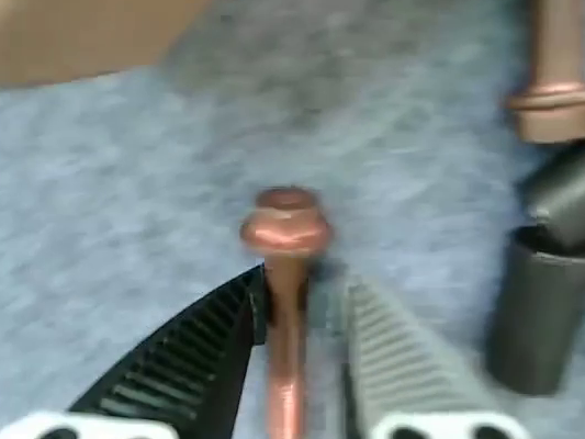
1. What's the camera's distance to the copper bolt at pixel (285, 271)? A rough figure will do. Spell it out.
eleven centimetres
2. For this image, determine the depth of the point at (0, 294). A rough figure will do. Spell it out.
thirteen centimetres
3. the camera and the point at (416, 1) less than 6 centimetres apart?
no
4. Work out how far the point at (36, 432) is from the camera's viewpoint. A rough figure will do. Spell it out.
seven centimetres
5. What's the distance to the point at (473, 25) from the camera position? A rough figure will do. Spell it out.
nine centimetres
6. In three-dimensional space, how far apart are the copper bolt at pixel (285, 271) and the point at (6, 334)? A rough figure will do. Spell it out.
eight centimetres
